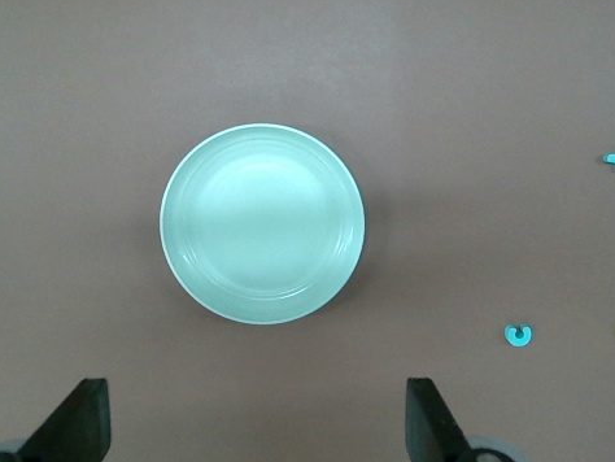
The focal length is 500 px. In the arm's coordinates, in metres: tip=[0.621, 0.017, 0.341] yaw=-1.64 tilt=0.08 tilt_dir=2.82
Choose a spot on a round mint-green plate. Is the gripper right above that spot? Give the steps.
Round mint-green plate: at (262, 212)
Where the gripper would land: (287, 204)
Error right in the image ≈ -0.026 m
Error up in the image ≈ -0.008 m
Image right, in the arm's axes = (cos(yaw), sin(yaw)) = (cos(-1.64), sin(-1.64)) = (-0.069, -0.998)
Image up, in the arm's axes = (-sin(yaw), cos(yaw)) = (0.998, -0.069)
Move = error right × image right + error up × image up = -0.026 × (-0.069, -0.998) + (-0.008) × (0.998, -0.069) = (-0.006, 0.026) m
Target = tip + move = (0.621, 0.017) + (-0.006, 0.026) = (0.615, 0.043) m
Length of the move = √((-0.006)² + 0.026²) = 0.027 m
Lined up (within 0.02 m)? 0.027 ≥ 0.02, so no
